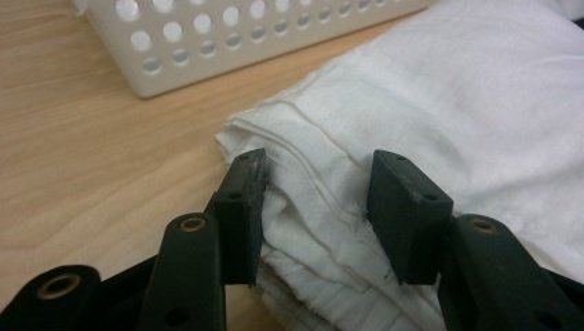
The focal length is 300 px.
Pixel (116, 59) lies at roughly 145 mm from the camera.
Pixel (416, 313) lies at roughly 89 mm from the camera.
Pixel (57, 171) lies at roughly 143 mm from the camera.
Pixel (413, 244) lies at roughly 76 mm from the camera.
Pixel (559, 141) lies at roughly 136 mm from the camera.
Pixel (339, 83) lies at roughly 158 mm from the camera.
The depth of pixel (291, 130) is 125 mm.
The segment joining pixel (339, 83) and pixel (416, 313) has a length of 113 mm.
